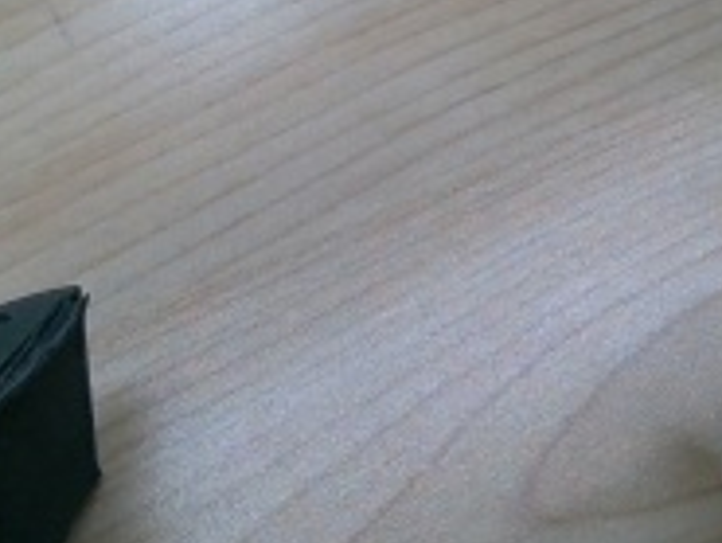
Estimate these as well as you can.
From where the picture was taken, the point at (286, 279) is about 11 cm away.
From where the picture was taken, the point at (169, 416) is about 10 cm away.
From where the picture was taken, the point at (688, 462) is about 10 cm away.
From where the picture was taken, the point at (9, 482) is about 7 cm away.
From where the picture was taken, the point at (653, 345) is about 11 cm away.
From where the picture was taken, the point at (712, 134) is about 13 cm away.
